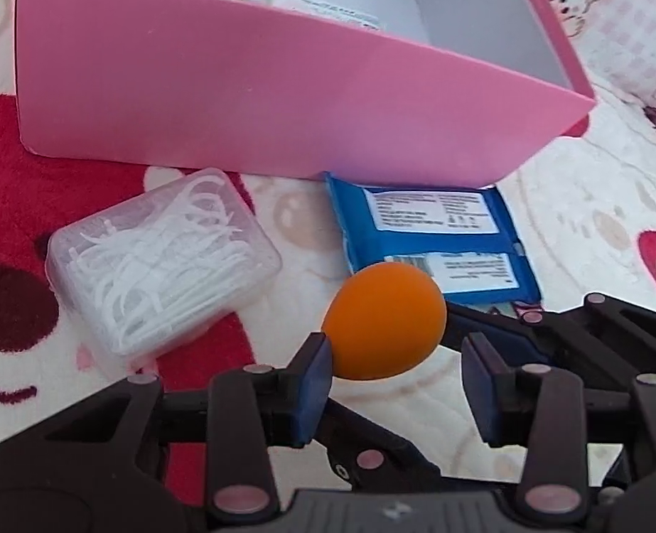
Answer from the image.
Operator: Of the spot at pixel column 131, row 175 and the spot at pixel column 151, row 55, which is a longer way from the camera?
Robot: The spot at pixel column 131, row 175 lies farther out.
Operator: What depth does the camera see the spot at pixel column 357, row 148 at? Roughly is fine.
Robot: Somewhere near 10 inches.
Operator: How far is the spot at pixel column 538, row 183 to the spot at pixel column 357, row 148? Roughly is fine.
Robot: Around 7 inches, point to point.
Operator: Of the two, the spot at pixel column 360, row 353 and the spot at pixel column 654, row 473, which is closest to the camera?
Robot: It's the spot at pixel column 654, row 473.
